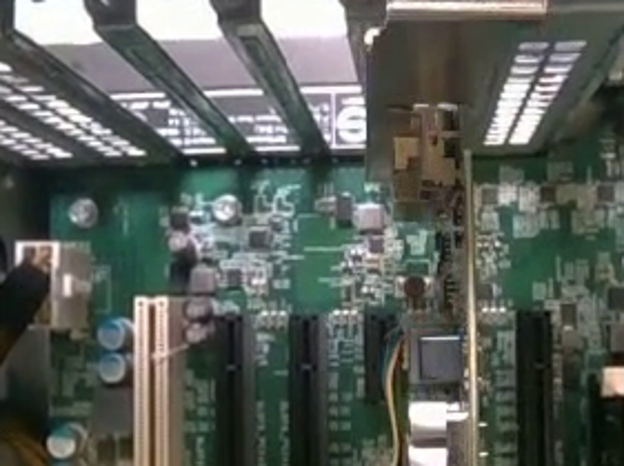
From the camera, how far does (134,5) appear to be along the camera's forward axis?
145 mm

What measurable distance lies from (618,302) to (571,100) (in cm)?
7.1

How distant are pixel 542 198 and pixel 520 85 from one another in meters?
0.071

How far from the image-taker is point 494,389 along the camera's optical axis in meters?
0.235

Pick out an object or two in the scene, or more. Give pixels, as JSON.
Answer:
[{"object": "gpu", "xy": [436, 396]}]

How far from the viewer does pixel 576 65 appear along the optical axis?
0.162 meters

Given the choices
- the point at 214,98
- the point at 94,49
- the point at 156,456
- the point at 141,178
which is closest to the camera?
the point at 94,49

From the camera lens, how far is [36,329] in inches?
9.77

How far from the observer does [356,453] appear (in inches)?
9.39

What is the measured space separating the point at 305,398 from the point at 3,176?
0.103 m

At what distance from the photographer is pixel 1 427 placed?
0.230m

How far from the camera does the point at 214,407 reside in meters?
0.243

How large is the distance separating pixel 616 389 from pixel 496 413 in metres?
0.035

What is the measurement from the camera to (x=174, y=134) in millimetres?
222

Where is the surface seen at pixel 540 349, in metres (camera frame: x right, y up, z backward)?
(0.061, -0.031, -0.228)

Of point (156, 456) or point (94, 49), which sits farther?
point (156, 456)

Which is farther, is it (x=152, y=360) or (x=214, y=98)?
(x=152, y=360)

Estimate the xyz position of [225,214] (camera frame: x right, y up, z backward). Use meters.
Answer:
(-0.024, 0.005, -0.250)
